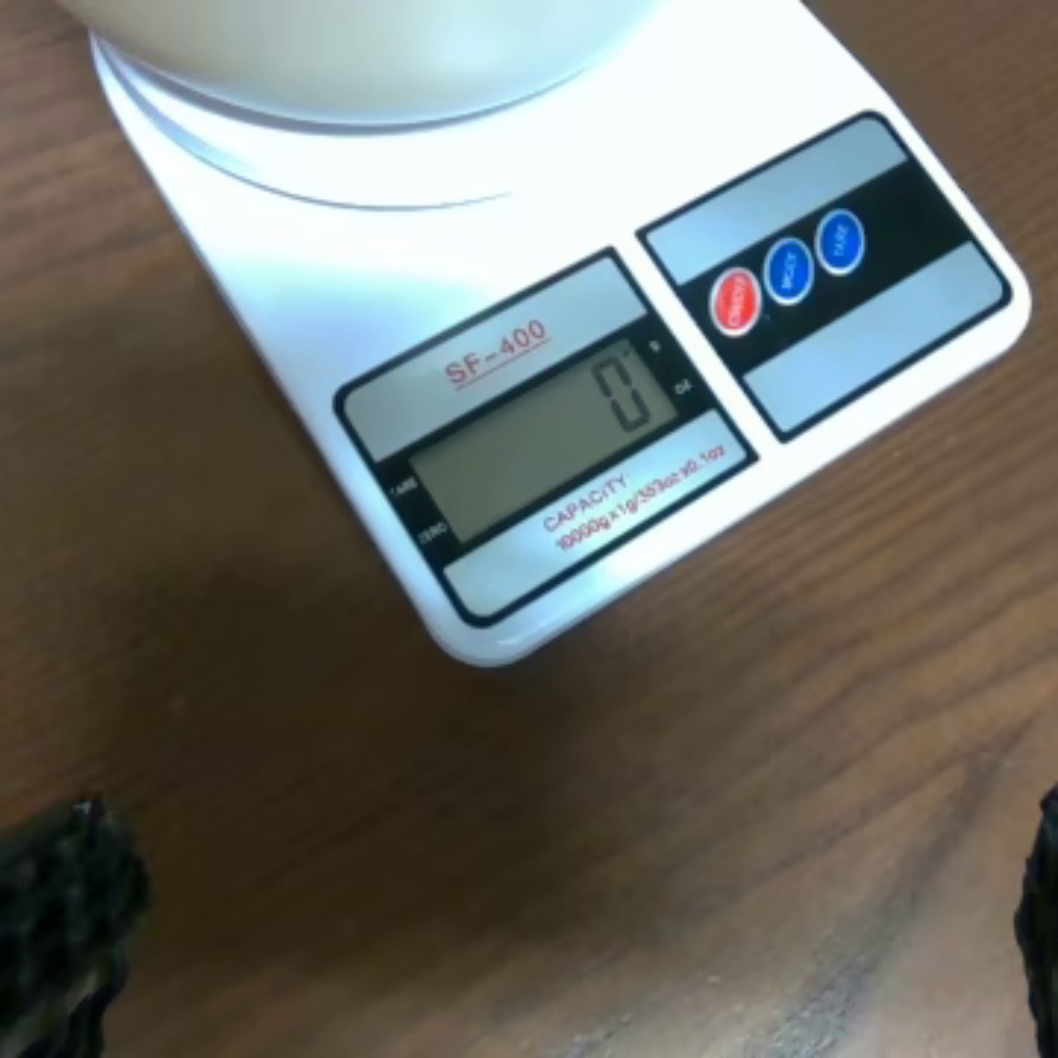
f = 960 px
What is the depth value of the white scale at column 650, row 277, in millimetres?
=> 201
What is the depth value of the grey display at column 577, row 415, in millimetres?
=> 191
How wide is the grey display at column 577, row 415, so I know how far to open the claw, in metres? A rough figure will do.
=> 0.02
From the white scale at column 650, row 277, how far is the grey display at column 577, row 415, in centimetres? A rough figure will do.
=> 4
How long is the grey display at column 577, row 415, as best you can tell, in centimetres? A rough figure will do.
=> 5
